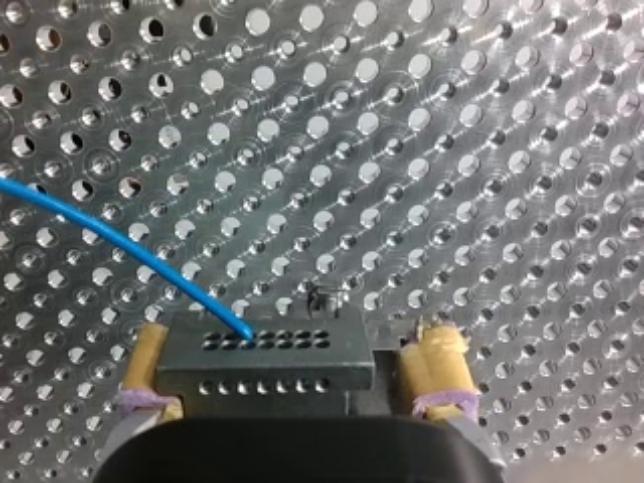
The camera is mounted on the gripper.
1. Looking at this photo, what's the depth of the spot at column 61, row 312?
27.4 cm
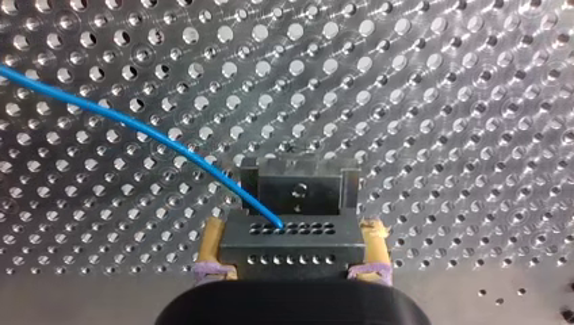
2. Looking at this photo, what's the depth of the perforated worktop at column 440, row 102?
25.1 cm
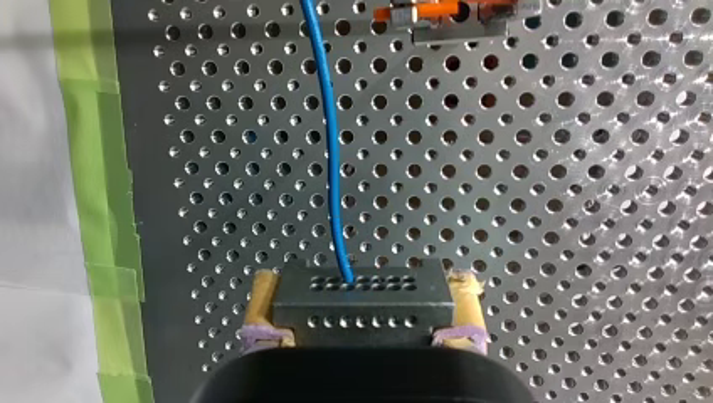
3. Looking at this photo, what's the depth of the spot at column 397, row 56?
27.5 cm
